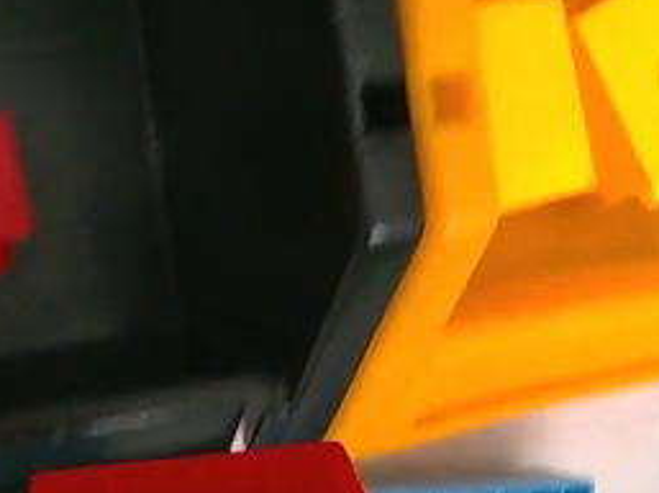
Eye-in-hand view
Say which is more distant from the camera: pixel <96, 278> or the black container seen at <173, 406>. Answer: pixel <96, 278>
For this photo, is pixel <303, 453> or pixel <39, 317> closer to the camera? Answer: pixel <303, 453>
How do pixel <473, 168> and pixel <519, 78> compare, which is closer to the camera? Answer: pixel <473, 168>
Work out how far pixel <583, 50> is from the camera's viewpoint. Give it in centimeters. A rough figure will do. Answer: 21 cm
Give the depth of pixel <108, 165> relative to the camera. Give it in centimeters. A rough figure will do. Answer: 19 cm
